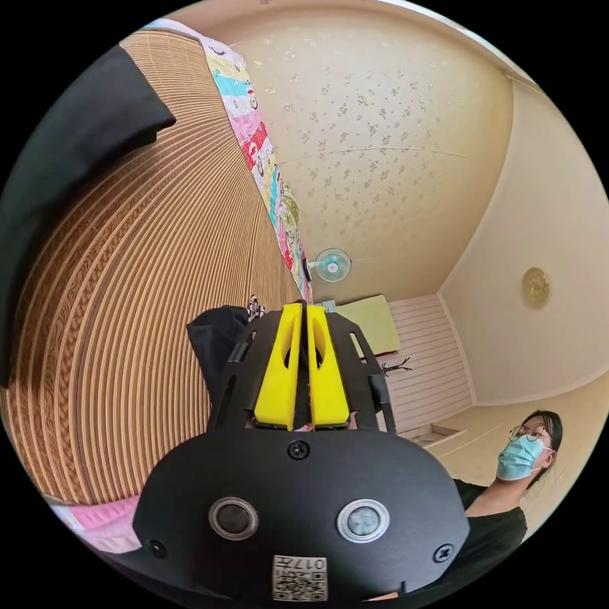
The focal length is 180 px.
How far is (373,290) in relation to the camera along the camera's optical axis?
374.9 cm

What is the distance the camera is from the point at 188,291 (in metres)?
0.300

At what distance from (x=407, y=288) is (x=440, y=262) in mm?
998

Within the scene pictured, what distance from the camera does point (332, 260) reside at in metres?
2.341

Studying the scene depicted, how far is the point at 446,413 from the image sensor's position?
2752 millimetres

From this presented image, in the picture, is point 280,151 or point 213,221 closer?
point 213,221

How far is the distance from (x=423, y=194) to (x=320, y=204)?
56.07 inches

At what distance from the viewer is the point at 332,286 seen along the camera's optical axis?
3.441 m

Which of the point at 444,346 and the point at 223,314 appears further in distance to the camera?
the point at 444,346

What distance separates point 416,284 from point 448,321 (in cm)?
136.6

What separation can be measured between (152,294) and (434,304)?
5.198 m

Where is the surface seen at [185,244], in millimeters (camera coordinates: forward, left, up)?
(304, 236, 119)

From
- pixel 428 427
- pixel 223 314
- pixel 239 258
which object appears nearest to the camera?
pixel 223 314

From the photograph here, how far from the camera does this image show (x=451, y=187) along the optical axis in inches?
66.08

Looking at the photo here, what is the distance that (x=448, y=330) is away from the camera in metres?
3.584

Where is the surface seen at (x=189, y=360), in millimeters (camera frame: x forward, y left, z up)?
(263, 196, -94)

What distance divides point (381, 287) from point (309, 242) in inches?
81.26

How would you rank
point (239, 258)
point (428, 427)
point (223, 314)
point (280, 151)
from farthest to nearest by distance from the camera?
point (428, 427) → point (280, 151) → point (239, 258) → point (223, 314)

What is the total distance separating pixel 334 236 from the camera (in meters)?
2.432

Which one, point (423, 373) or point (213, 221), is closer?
point (213, 221)

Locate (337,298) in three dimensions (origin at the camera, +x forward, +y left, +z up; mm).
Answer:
(3882, -706, 127)

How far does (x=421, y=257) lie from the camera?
293.8 centimetres

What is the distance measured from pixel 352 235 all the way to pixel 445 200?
1.537 metres
